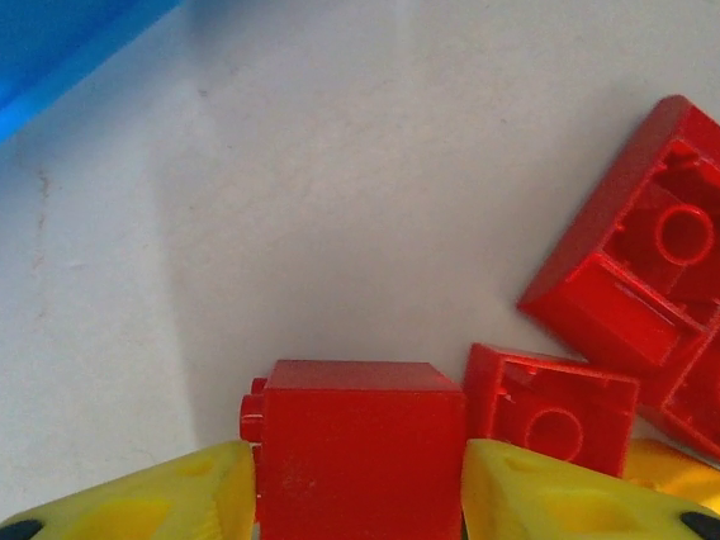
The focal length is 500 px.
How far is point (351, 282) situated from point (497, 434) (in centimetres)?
4.8

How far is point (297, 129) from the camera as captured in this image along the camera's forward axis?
12.3 cm

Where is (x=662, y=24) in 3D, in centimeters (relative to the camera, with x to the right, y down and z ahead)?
(7.8, -6.4, 13.1)

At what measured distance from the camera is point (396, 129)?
4.91 inches

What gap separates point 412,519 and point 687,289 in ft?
0.26

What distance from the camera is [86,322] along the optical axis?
118 millimetres

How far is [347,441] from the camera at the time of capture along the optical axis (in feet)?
0.30

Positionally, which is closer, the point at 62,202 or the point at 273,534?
the point at 273,534

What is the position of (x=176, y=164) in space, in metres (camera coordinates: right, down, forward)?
(-0.044, -0.026, 0.120)

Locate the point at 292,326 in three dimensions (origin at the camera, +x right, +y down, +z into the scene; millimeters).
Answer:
(-17, 14, 122)

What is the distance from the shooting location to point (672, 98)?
4.72 inches

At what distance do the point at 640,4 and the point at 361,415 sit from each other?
0.413 ft

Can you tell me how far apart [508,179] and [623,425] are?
6.3 cm

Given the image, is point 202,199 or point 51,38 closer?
point 51,38

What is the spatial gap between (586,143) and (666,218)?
0.098ft

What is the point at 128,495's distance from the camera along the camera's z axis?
70 millimetres

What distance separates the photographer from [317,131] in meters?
0.12

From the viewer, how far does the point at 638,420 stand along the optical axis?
0.410ft

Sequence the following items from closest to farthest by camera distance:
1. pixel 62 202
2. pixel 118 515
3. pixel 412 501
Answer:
1. pixel 118 515
2. pixel 412 501
3. pixel 62 202

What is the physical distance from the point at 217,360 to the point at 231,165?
0.05 metres

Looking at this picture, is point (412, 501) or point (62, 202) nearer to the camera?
point (412, 501)

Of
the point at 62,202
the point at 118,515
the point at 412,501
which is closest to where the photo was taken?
the point at 118,515

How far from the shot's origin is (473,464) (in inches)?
3.31
